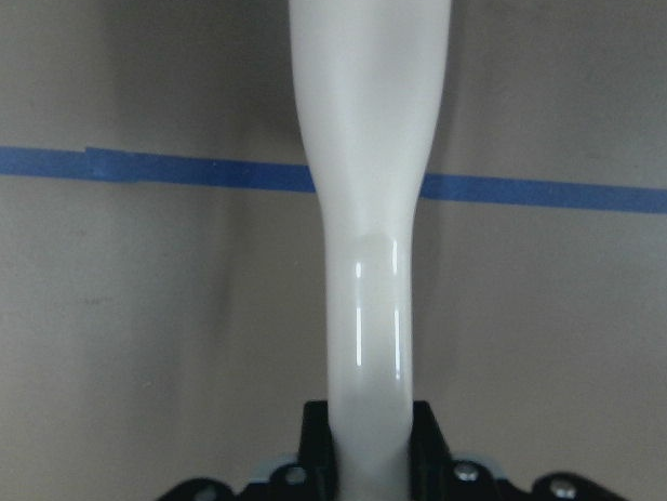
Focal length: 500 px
Quick one: depth of the spot at (8, 117)?

Looks like 16.9 cm.

Is it the white brush handle at (371, 264) or the spot at (276, 41) that's farther from the camera?

The spot at (276, 41), it's more distant.

Say which is nearer to the lens: the spot at (567, 392) or the spot at (322, 488).

The spot at (322, 488), I think.

distance camera the spot at (337, 302)

Maybe 13.6 cm.

Does the camera see the spot at (8, 142) from a shorter distance than the spot at (541, 248)? Return a boolean.

true

How long would a straight line from the white brush handle at (371, 264) to the spot at (276, 41) be?

Straight line: 8.9 cm.

